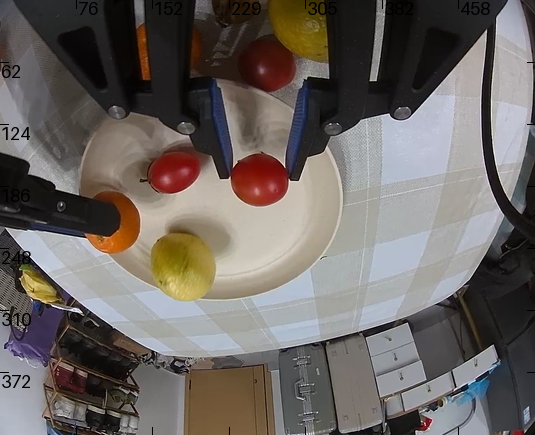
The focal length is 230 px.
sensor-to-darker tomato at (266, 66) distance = 4in
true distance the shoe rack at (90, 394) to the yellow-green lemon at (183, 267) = 72in
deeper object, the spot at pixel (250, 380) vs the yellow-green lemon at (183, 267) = the spot at pixel (250, 380)
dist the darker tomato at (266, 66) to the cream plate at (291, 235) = 6in
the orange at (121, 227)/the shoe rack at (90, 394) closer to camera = the orange
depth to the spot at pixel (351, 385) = 53in
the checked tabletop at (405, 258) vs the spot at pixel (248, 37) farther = the checked tabletop at (405, 258)
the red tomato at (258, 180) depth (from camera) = 4in
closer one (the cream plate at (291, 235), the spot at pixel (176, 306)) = the cream plate at (291, 235)
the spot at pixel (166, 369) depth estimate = 79in
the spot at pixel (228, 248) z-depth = 9in
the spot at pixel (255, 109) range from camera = 6in
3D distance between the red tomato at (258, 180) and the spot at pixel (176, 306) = 12in
